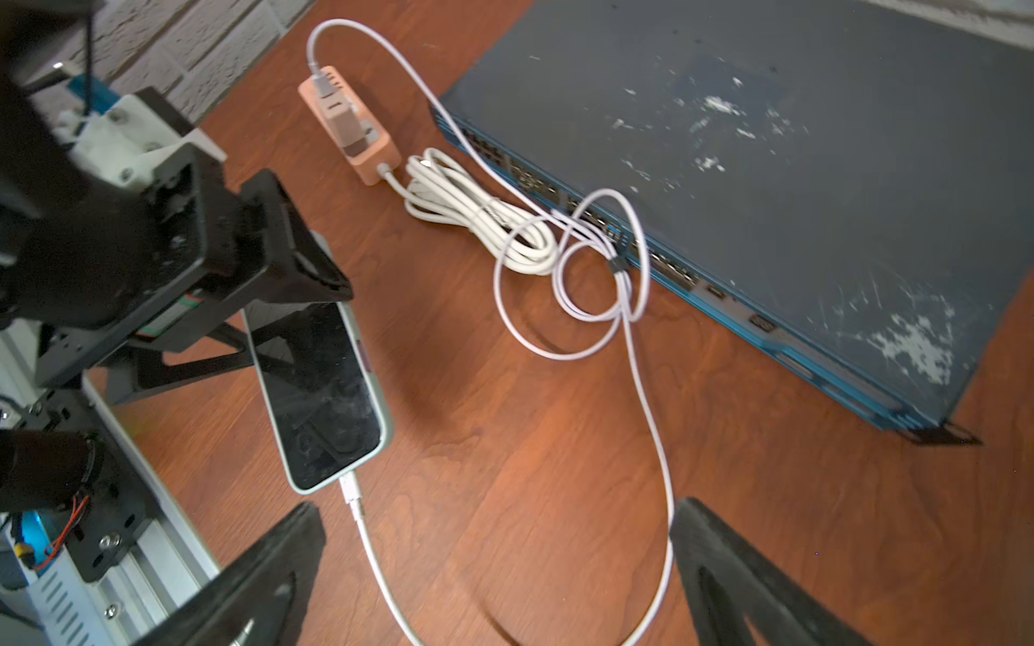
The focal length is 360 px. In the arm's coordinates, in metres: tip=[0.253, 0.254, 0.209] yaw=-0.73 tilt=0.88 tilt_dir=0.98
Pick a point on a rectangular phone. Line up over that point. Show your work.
Rectangular phone: pixel (321, 388)
Going straight down, the gripper lands at: (546, 498)
Offset right in the picture ≈ -0.126 m
Offset up in the picture ≈ 0.057 m
Picture right, in the arm's axes = (cos(yaw), sin(yaw)) = (cos(-0.73), sin(-0.73)) = (0.745, -0.667)
Picture up, in the arm's axes = (-sin(yaw), cos(yaw)) = (0.667, 0.745)
Move = offset right · picture right + offset up · picture up = -0.126 · (0.745, -0.667) + 0.057 · (0.667, 0.745) = (-0.056, 0.127) m
Target = tip + move = (0.253, 0.254) + (-0.056, 0.127) = (0.197, 0.381) m
Distance to move = √((-0.056)² + 0.127²) = 0.139 m
Lined up to begin with (within 0.02 m)? 0.139 ≥ 0.02, so no
